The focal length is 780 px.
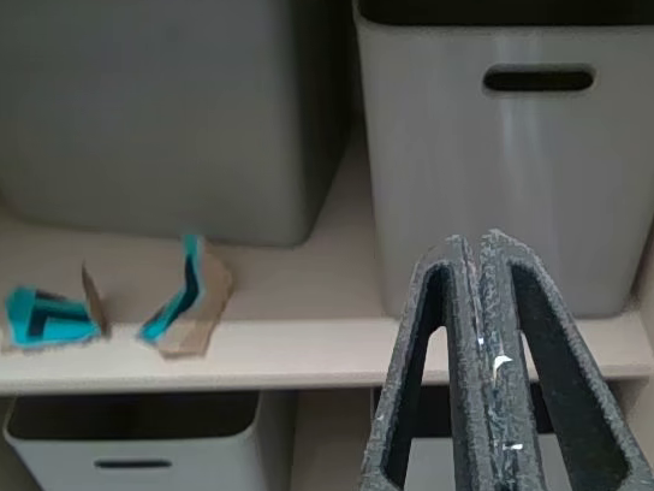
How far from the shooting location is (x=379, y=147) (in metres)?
0.60

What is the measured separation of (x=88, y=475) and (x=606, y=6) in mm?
703

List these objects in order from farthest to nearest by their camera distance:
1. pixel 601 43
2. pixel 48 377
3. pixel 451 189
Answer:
pixel 48 377, pixel 451 189, pixel 601 43

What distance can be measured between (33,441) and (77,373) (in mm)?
127

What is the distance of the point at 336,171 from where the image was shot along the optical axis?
3.010ft

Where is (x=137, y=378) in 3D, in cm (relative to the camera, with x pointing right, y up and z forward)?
(-16.6, -11.8, 70.5)

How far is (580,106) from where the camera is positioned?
0.55 meters

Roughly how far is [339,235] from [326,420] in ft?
1.35

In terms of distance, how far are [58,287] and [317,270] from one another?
258mm

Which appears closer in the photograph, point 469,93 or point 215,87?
point 469,93

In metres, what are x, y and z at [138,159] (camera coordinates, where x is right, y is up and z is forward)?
(-0.177, 0.081, 0.773)

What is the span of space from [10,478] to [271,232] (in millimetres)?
495

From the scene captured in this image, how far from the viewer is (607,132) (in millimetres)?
570

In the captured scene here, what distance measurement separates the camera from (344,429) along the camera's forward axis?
3.721 ft

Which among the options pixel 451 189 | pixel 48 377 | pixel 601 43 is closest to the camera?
pixel 601 43

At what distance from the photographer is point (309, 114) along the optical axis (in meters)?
0.76

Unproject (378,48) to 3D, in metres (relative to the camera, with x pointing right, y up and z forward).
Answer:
(0.036, 0.134, 0.538)

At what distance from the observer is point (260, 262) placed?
0.81 meters

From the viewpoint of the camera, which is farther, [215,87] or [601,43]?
[215,87]

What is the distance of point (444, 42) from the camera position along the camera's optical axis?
1.728 feet

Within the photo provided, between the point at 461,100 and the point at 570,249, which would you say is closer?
the point at 461,100

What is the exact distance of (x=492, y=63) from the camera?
1.754 feet

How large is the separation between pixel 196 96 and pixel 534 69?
30.6cm
